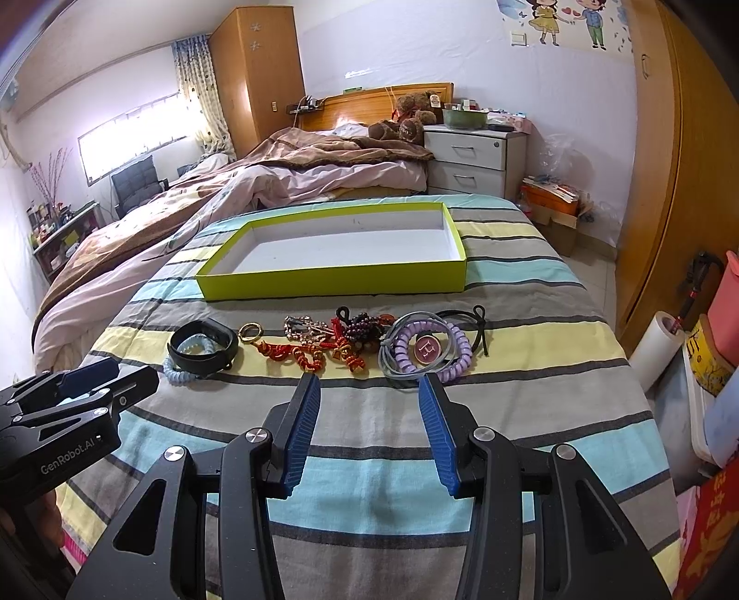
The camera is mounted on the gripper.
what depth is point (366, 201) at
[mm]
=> Roughly 451 millimetres from the viewpoint.
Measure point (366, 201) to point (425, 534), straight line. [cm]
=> It's about 45.3 centimetres.
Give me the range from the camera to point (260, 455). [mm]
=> About 70 millimetres.
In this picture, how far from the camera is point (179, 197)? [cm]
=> 116.5 centimetres.
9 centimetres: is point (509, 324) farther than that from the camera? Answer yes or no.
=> yes
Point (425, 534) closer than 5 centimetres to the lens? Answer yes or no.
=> no
